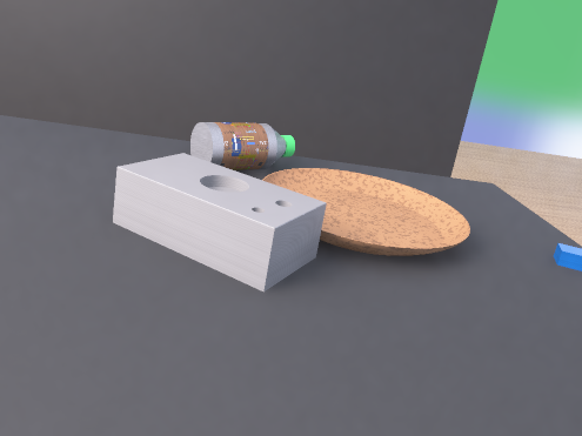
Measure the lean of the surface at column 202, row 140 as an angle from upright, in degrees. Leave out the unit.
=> 0
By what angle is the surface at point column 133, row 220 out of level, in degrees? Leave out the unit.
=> 90
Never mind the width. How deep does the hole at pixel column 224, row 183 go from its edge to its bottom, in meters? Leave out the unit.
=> 0.011
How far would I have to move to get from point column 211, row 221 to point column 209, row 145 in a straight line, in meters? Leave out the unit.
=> 0.231
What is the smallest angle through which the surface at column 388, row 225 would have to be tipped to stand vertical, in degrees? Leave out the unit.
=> 90
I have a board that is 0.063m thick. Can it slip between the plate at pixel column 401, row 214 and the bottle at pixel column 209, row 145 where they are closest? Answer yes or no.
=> no
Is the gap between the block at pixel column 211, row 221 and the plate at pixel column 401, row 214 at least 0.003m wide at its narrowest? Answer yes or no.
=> yes
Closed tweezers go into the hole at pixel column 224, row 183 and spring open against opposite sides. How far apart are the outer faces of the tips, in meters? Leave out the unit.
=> 0.044
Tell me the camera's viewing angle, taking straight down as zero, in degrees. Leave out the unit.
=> 69
